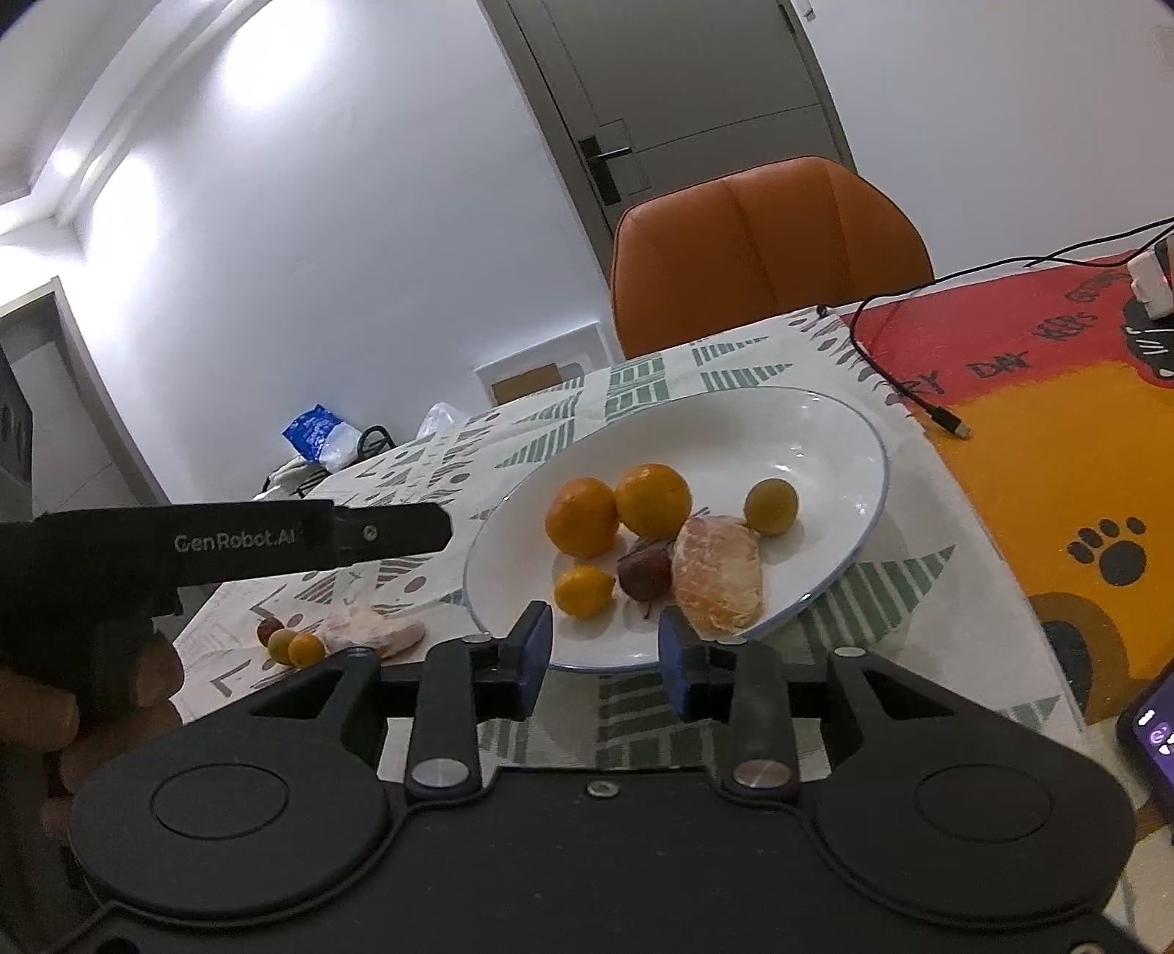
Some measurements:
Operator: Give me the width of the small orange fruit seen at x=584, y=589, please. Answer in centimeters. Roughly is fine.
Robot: roughly 3 centimeters
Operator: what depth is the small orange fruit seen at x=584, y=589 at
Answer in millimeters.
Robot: 239 millimeters from the camera.
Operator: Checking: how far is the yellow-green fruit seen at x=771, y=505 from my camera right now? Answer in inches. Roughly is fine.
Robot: Somewhere near 10 inches.
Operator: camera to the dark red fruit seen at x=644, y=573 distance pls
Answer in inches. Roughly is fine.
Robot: Estimated at 9 inches.
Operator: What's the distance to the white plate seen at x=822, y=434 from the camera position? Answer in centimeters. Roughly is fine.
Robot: 26 centimeters from the camera.
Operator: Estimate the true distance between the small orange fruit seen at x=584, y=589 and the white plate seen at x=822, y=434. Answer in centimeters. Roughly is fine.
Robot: Best guess: 14 centimeters.
